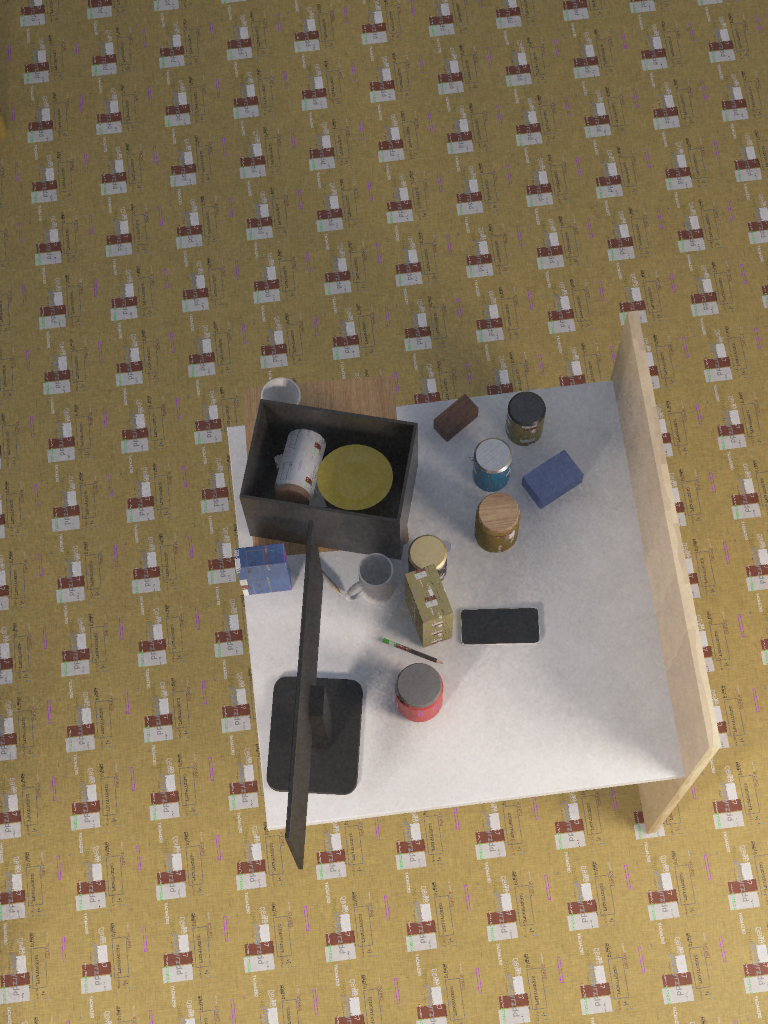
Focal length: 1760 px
The camera is separated from the block at (552, 479) by 3.44 meters.
The jar at (299, 466) is at a depth of 3.33 meters.
Between point (637, 89) and point (428, 553), the one that comes first in depth is point (428, 553).
The can at (525, 418) appears at a camera distance of 3.41 meters.
A straight line from the jar at (299, 466) to the block at (552, 479) would be 0.50 meters long.
Between point (715, 78) and point (271, 392), the one lying at greater depth is point (715, 78).
Given point (306, 504) and point (191, 407), the farther one from the lens is point (191, 407).
Relative to the camera, point (367, 320) sits at a depth of 4.28 meters.
